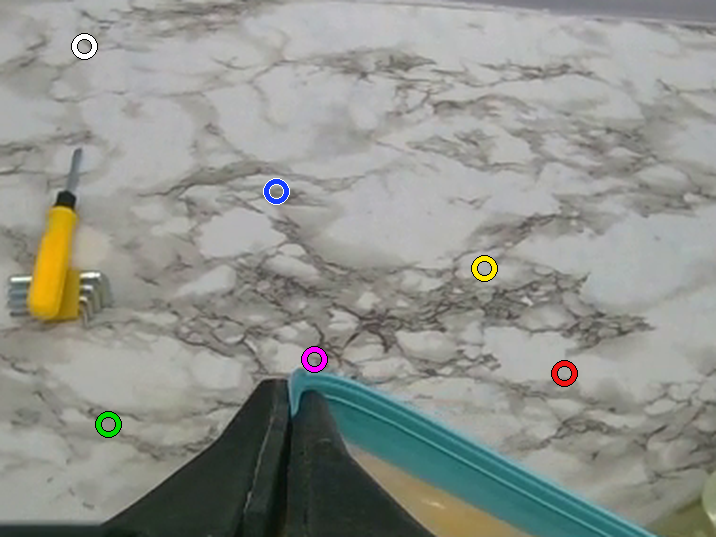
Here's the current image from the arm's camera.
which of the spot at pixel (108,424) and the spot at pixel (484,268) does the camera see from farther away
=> The spot at pixel (484,268).
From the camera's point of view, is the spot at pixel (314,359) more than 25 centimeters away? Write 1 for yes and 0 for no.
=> 1
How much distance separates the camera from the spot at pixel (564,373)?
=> 48.6 centimeters.
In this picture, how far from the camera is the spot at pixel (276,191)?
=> 52.4 centimeters.
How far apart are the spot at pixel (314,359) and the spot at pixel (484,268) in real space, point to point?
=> 14.4 centimeters.
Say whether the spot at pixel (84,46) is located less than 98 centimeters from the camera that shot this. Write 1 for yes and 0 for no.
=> 1
